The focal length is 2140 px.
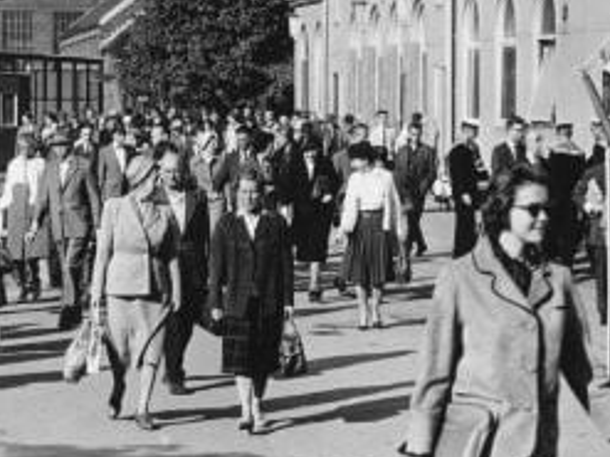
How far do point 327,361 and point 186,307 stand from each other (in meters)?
3.04

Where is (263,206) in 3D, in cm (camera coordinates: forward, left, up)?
(1436, 28, 15)

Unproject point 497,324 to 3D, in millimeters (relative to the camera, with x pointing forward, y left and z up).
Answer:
(7017, -635, -317)

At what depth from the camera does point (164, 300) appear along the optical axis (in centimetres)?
1447

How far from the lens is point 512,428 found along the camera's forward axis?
22.7 feet

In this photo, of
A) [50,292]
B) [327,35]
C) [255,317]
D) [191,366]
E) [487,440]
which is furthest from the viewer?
[327,35]

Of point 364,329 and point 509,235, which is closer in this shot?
point 509,235

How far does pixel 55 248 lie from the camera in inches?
867

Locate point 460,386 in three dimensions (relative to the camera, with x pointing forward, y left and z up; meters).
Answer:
(7.06, -0.52, -0.52)

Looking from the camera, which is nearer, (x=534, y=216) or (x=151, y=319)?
(x=534, y=216)

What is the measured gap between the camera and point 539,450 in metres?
6.95

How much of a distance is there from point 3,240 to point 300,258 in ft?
11.3

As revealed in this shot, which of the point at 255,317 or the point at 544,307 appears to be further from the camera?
the point at 255,317

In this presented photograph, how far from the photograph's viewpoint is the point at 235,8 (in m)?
68.1

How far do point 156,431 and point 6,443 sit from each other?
107 cm

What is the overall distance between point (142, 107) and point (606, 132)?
52.3 m

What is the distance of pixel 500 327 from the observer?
702 cm

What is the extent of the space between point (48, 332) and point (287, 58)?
1955 inches

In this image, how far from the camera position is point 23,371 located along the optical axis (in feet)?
57.0

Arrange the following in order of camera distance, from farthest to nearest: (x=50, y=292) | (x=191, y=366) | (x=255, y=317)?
1. (x=50, y=292)
2. (x=191, y=366)
3. (x=255, y=317)

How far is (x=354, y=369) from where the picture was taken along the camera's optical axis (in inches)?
698

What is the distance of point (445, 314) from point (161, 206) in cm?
752

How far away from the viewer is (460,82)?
46.0 m
